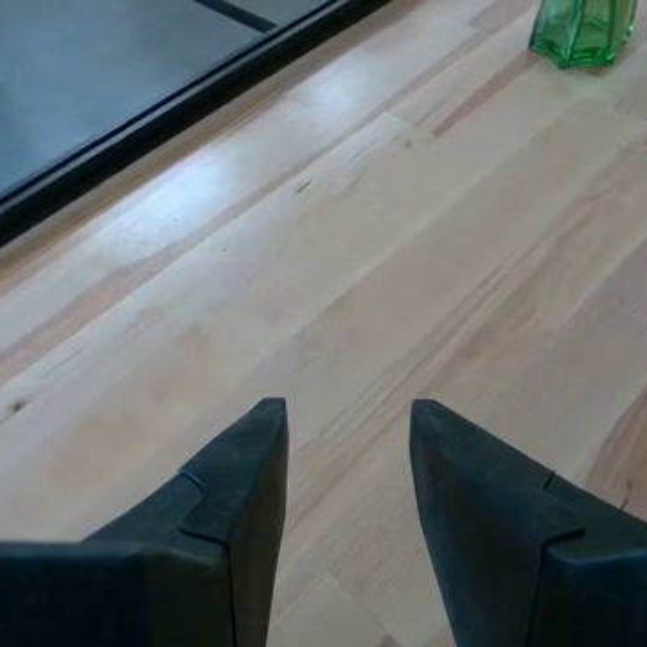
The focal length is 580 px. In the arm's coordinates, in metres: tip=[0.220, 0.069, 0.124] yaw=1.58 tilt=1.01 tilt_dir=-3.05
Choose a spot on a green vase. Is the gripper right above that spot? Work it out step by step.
Green vase: pixel (583, 27)
Where the gripper would land: (377, 606)
Gap right in the picture ~ 0.162 m
Gap up in the picture ~ 0.339 m
Picture right, in the arm's axes = (cos(yaw), sin(yaw)) = (cos(1.58), sin(1.58)) = (-0.009, 1.000)
Picture up, in the arm's axes = (-sin(yaw), cos(yaw)) = (-1.000, -0.009)
Move = gap right * picture right + gap up * picture up = 0.162 * (-0.009, 1.000) + 0.339 * (-1.000, -0.009) = (-0.340, 0.159) m
New position = tip + move = (0.220, 0.069) + (-0.340, 0.159) = (-0.120, 0.228) m
Distance to move = sqrt((-0.340)**2 + 0.159**2) = 0.375 m
Lined up (within 0.02 m)? 0.375 >= 0.02, so no
